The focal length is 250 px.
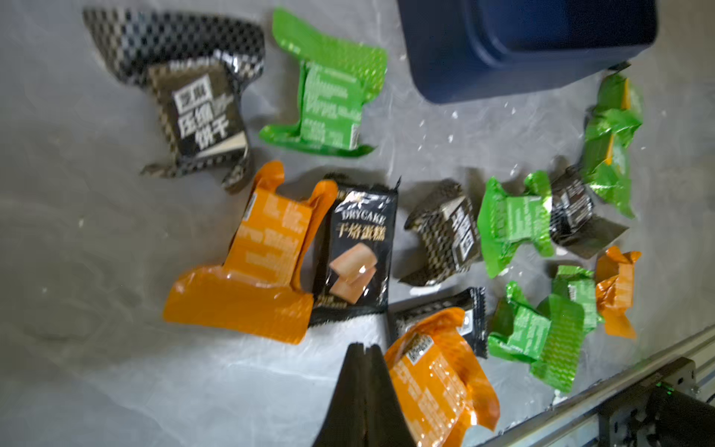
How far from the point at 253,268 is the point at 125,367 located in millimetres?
74

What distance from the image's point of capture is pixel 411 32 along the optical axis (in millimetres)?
168

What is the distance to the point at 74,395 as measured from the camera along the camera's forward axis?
0.114 m

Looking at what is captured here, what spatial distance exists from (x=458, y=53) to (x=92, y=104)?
187 millimetres

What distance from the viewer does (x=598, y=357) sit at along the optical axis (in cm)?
26.7

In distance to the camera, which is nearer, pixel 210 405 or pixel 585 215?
pixel 210 405

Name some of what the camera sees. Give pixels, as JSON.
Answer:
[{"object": "orange cookie packet", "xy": [437, 379]}]

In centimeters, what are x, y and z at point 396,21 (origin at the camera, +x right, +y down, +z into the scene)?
(2.6, -12.8, 17.5)

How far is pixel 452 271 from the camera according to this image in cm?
15.8

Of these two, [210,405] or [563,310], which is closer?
[210,405]

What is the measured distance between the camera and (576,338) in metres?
0.200

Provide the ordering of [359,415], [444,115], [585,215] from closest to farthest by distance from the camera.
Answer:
[359,415], [444,115], [585,215]

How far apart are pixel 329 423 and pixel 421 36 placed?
192mm

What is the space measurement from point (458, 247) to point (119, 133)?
0.624 feet

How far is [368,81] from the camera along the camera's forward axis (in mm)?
158

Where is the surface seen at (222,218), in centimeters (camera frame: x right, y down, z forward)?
(-7.4, 0.1, 13.6)

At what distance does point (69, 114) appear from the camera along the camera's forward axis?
113 millimetres

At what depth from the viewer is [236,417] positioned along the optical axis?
0.138m
